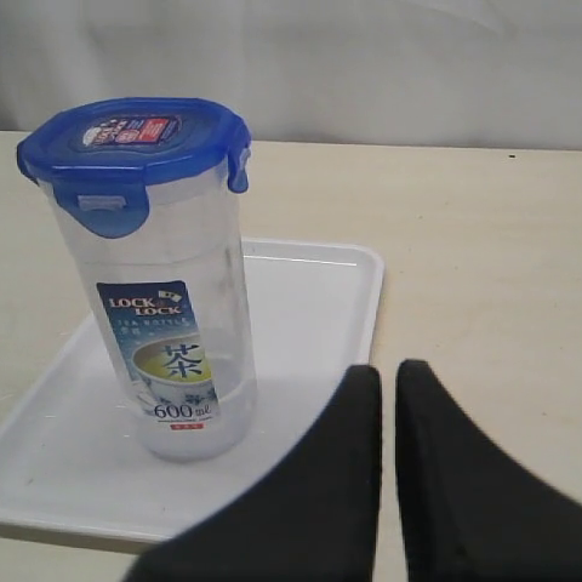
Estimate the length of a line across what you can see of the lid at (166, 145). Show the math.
True span ≈ 7.8 cm
Edges: (54, 188), (240, 118)
Span in the image = √((240 - 54)² + (188 - 118)²) = 199 px
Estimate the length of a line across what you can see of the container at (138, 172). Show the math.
True span ≈ 18.6 cm
Edges: (111, 99), (251, 416)
Span in the image = √((251 - 111)² + (416 - 99)²) = 347 px
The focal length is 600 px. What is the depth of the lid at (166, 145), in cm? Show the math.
Distance from the camera = focal length × true span / span in the image = 600 × 7.8 / 199 = 23.5 cm
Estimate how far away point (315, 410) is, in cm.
36.1
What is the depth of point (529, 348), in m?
0.409
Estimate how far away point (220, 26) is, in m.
0.648
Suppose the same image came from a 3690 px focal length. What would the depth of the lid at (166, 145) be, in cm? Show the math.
Distance from the camera = focal length × true span / span in the image = 3690 × 7.8 / 199 = 144.6 cm
